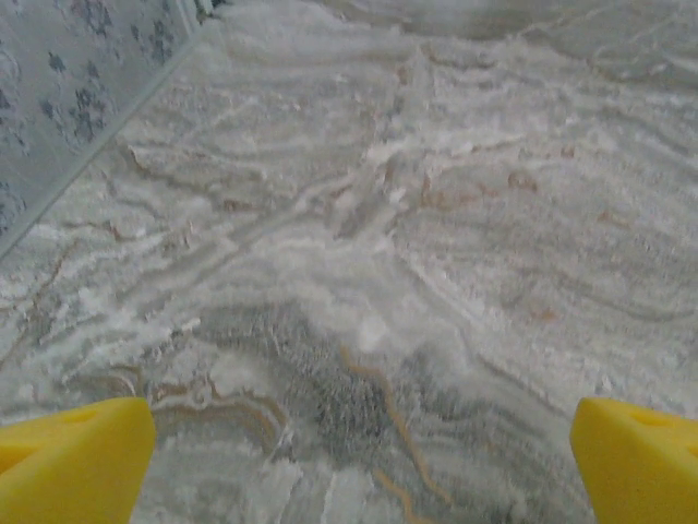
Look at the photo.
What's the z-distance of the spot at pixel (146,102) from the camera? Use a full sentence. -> Seen from the camera, the spot at pixel (146,102) lies at a depth of 273 mm.
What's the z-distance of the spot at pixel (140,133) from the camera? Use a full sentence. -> Seen from the camera, the spot at pixel (140,133) lies at a depth of 253 mm.
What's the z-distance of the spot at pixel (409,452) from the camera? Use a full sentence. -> Seen from the camera, the spot at pixel (409,452) lies at a depth of 137 mm.
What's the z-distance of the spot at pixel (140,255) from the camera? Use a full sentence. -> Seen from the camera, the spot at pixel (140,255) lies at a depth of 195 mm.
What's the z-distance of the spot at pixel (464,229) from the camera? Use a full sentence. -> Seen from the camera, the spot at pixel (464,229) lies at a depth of 191 mm.
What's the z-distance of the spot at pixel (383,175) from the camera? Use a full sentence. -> Seen from the camera, the spot at pixel (383,175) lies at a depth of 217 mm.
